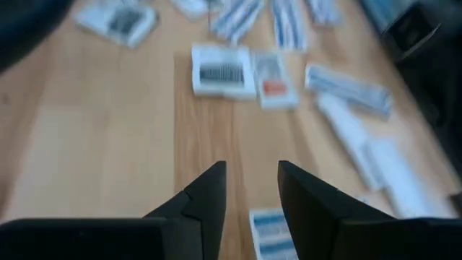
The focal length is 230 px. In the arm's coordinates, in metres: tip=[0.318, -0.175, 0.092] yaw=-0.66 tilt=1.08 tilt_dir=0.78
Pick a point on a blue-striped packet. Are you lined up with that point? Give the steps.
Blue-striped packet: at (268, 230)
Going straight down, the gripper lands at: (229, 214)
Gap right in the picture ≈ 0.025 m
Gap up in the picture ≈ -0.008 m
Picture right, in the arm's axes = (cos(yaw), sin(yaw)) = (cos(-0.66), sin(-0.66)) = (0.790, -0.613)
Picture up, in the arm's axes = (-sin(yaw), cos(yaw)) = (0.613, 0.790)
Move = gap right × picture right + gap up × picture up = 0.025 × (0.790, -0.613) + (-0.008) × (0.613, 0.790) = (0.015, -0.022) m
New position = tip + move = (0.318, -0.175) + (0.015, -0.022) = (0.333, -0.197) m
Length of the move = √(0.015² + (-0.022)²) = 0.027 m
Lined up (within 0.02 m)? 0.027 ≥ 0.02, so no
